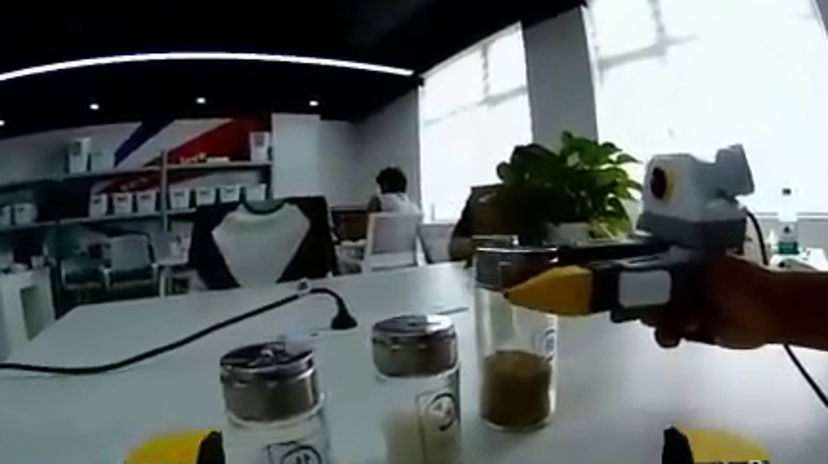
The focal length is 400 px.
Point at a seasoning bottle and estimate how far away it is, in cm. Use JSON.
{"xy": [415, 348], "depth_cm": 19.3}
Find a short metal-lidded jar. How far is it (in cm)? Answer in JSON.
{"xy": [517, 338], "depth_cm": 24.3}
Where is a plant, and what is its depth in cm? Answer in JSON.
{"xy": [576, 184], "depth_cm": 92.5}
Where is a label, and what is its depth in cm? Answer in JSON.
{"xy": [301, 463], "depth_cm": 14.5}
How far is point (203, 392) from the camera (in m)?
0.310
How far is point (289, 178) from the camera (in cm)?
485.9
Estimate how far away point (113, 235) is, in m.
3.509
